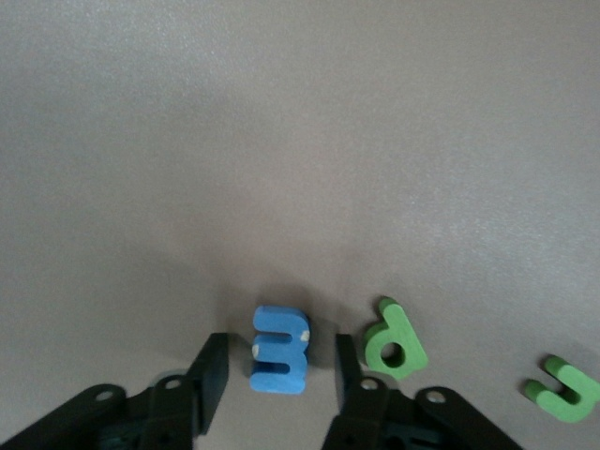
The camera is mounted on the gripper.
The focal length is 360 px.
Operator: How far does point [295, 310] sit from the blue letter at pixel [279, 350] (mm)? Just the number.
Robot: 17
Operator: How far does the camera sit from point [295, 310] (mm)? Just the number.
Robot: 155
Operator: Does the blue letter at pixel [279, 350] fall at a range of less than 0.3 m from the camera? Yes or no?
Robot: Yes
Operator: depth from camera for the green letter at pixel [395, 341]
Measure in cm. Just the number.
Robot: 15.2
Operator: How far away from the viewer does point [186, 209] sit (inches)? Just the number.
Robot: 5.9
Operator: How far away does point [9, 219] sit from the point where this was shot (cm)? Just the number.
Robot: 14.9
